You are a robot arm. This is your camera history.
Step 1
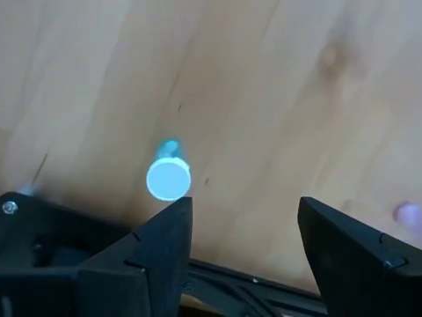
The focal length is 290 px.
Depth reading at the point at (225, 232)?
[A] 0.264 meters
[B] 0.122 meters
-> [A]
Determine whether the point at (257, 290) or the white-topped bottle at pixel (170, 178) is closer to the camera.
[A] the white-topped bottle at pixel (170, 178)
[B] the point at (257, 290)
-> [A]
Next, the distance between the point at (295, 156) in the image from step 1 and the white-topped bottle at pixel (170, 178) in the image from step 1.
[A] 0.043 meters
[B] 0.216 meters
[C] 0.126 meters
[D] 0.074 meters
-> [C]
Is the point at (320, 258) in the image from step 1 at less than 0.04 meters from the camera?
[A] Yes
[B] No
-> [B]
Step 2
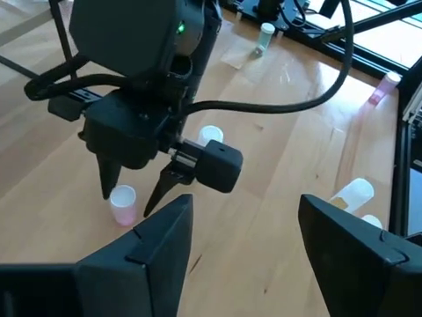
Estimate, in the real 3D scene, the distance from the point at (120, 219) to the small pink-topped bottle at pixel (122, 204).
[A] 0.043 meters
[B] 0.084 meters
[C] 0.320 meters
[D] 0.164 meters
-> [A]
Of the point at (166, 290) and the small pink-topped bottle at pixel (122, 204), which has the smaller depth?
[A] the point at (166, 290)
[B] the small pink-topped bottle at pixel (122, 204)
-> [A]
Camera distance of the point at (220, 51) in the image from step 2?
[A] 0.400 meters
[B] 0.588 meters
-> [B]
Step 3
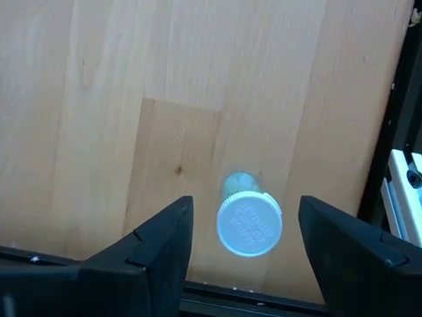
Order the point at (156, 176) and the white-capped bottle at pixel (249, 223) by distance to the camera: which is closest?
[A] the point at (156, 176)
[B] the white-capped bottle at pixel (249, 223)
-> [B]
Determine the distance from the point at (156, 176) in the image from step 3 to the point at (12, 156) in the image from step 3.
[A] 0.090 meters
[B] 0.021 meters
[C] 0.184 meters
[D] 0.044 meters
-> [A]
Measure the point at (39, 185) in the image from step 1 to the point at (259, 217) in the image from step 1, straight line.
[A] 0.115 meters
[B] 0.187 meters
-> [B]
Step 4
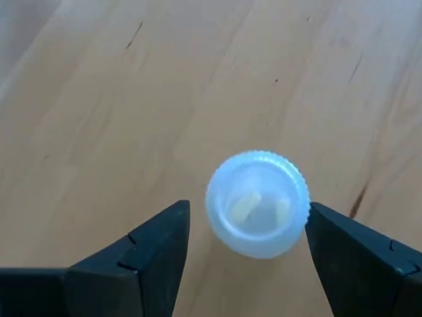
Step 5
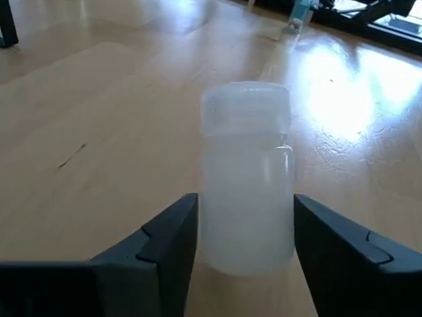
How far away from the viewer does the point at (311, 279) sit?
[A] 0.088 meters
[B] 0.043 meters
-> [A]
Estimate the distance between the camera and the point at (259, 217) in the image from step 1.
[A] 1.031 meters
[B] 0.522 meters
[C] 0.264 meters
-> [C]
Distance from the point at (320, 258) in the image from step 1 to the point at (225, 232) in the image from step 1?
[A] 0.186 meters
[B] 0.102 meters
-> [A]
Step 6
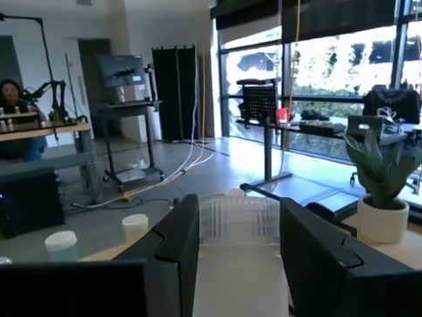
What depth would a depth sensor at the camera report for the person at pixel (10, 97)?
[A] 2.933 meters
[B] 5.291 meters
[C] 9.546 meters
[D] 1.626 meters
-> [A]
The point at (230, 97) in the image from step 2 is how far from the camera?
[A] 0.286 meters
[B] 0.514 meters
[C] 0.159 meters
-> [B]
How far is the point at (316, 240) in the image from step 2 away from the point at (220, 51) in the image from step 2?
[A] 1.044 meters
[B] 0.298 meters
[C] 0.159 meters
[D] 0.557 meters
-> [D]
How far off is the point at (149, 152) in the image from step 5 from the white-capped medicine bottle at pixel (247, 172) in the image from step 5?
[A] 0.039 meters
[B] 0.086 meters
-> [B]
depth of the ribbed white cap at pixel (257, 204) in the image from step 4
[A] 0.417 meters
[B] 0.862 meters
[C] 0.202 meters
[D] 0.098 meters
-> [D]
